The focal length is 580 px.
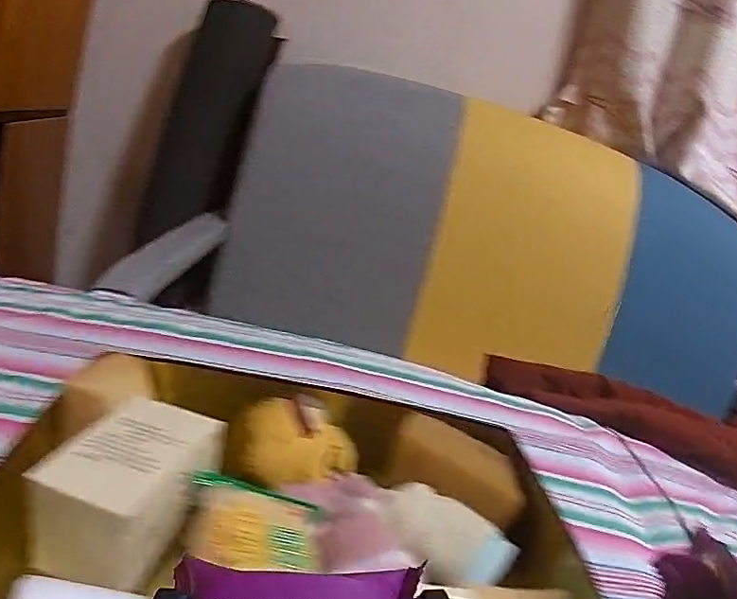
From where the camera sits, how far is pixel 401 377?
0.540 m

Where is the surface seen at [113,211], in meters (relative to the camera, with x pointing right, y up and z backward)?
(-0.627, 0.248, -1.365)

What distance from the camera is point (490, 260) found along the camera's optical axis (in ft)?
3.527

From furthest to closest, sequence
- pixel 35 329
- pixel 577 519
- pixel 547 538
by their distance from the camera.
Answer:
1. pixel 35 329
2. pixel 577 519
3. pixel 547 538

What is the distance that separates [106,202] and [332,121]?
651 millimetres

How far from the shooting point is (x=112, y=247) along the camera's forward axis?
54.82 inches

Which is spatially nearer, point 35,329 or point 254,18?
point 35,329

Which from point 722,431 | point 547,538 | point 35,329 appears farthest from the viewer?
point 722,431

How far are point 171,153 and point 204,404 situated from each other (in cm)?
92.4

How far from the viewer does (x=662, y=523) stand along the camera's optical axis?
0.422 metres

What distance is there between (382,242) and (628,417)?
0.592 m

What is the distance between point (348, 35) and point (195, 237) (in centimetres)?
64.7

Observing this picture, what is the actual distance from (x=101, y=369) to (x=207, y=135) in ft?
3.033

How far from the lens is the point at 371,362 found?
554 mm

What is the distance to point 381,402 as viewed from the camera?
36.7 centimetres

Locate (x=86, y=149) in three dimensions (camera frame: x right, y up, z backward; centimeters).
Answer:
(-68.1, 41.2, -131.8)

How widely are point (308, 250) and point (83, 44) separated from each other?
0.810 m

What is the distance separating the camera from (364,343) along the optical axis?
1.086 metres

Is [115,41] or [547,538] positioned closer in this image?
[547,538]

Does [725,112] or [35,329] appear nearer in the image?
[35,329]

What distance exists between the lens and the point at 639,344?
1.094 meters

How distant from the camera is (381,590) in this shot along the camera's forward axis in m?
0.105

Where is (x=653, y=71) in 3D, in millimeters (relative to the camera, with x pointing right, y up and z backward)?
(637, 548, -1136)
